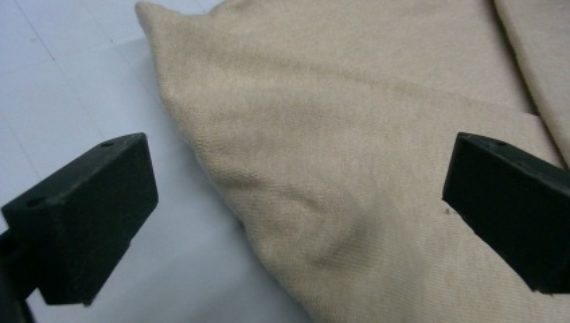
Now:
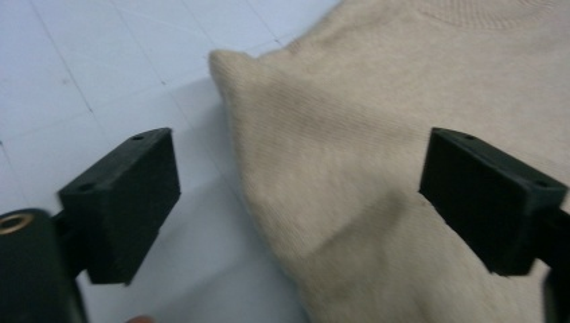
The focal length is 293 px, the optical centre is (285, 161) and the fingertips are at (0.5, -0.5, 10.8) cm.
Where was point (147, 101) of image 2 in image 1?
[98, 54]
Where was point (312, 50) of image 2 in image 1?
[227, 13]
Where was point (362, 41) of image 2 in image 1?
[270, 7]
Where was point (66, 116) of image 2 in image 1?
[34, 62]
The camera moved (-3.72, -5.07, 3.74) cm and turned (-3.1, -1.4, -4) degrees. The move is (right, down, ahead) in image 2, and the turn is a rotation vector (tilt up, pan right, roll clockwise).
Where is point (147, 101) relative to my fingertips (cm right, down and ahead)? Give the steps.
Match in image 1: (98, 54)
Lens distortion: small
Corrected for the turn = (98, 54) rotated by (3.1, 1.4, 4) degrees = (112, 25)
Disparity in y = 25 - 101 = -76 px
Pixels from centre = 25 - 161 = -136 px
Depth = (focal length * move down - pixels from centre * move ahead) / disparity = (293 * (-5.07) - (-136) * 3.74) / (-76) = (-1485.51 - (-508.64)) / (-76) = -976.87 / (-76) = 12.9 cm
Right of the camera = (x - centre x) * depth / focal length = (147 - 285) * 12.9 / 293 = -6.1 cm
Down from the camera = (y - centre y) * depth / focal length = (101 - 161) * 12.9 / 293 = -2.6 cm
Offset = (right, down, depth) - fingertips = (-6.1, -2.6, 12.9) - (0.5, -0.5, 10.8) = (-6.6, -2.1, 2.1) cm
Between the fingers? no
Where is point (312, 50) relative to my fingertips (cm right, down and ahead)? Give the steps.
Match in image 1: (227, 13)
Lens distortion: small
Corrected for the turn = (227, 13) rotated by (3.1, 1.4, 4) degrees = (244, -10)
Disparity in x = 244 - 312 = -68 px
Pixels from centre = 244 - 285 = -41 px
Depth = (focal length * move right - pixels from centre * move ahead) / disparity = (293 * (-3.72) - (-41) * 3.74) / (-68) = (-1089.96 - (-153.34)) / (-68) = -936.62 / (-68) = 13.8 cm
Right of the camera = (x - centre x) * depth / focal length = (312 - 285) * 13.8 / 293 = 1.3 cm
Down from the camera = (y - centre y) * depth / focal length = (50 - 161) * 13.8 / 293 = -5.2 cm
Offset = (right, down, depth) - fingertips = (1.3, -5.2, 13.8) - (0.5, -0.5, 10.8) = (0.8, -4.7, 3.0) cm
Between the fingers? no
